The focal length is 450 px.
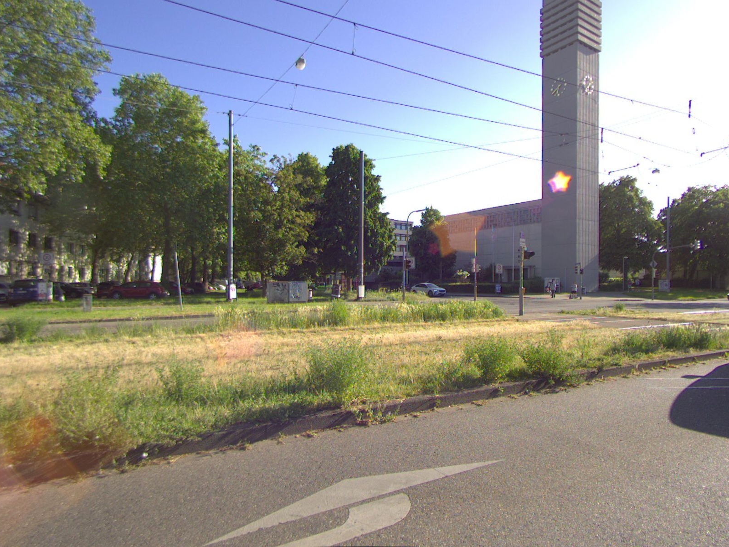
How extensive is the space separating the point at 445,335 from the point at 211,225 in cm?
3309

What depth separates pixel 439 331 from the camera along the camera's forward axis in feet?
36.4

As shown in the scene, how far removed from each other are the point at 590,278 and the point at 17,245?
66726mm

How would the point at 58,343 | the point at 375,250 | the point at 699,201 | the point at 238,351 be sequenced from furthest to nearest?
the point at 699,201
the point at 375,250
the point at 58,343
the point at 238,351

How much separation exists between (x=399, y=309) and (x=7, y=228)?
4915 centimetres

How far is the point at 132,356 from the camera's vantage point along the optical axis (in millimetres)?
7549

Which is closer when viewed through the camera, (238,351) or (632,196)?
(238,351)

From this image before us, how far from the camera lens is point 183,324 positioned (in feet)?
37.6

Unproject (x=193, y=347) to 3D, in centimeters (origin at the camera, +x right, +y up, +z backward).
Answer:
(-321, -133, -848)

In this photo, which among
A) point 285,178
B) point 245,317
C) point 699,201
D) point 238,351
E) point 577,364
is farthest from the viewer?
point 699,201

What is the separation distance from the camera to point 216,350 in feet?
26.9

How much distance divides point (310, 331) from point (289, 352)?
332 cm

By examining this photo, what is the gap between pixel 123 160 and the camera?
112ft

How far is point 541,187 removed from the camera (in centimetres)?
5967

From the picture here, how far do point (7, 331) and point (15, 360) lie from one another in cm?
327

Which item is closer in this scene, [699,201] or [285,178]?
[285,178]

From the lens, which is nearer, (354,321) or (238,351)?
(238,351)

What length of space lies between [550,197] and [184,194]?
44491mm

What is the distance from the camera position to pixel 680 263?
74.4 meters

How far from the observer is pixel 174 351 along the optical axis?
7.99 metres

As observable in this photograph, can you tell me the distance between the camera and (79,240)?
64113 mm

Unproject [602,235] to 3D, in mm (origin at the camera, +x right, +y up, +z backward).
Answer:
(36041, 5447, -67558)

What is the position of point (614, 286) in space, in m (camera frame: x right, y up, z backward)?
(33.32, -1.60, -59.28)
